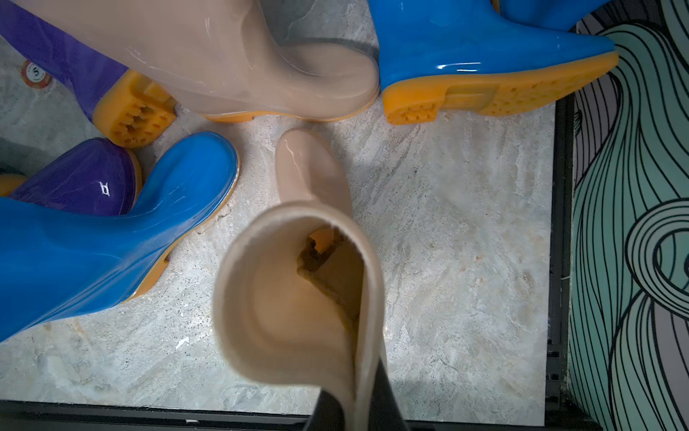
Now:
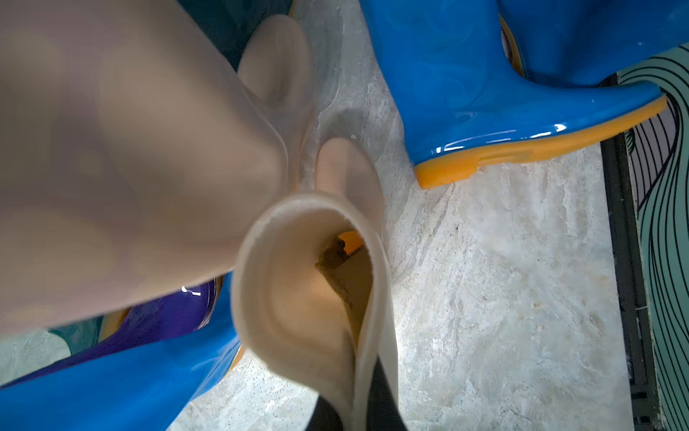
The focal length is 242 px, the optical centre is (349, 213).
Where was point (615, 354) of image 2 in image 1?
[539, 312]
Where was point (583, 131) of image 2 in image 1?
[548, 69]
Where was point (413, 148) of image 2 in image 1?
[385, 70]
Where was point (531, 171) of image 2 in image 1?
[492, 126]
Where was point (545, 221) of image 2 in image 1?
[498, 177]
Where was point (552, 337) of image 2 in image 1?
[488, 291]
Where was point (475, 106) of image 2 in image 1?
[452, 32]
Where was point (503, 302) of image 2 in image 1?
[448, 251]
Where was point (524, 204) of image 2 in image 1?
[481, 158]
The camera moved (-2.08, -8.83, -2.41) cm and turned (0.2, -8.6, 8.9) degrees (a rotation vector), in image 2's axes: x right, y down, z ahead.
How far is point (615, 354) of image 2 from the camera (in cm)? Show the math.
Same point in image 1: (539, 312)
Lens distortion: small, but non-square pixels can throw off triangulation
Depth by eye ≈ 31.0 cm
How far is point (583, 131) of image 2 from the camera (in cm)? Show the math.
Same point in image 1: (548, 69)
Lens distortion: small, but non-square pixels can throw off triangulation
Depth by eye ≈ 23.1 cm
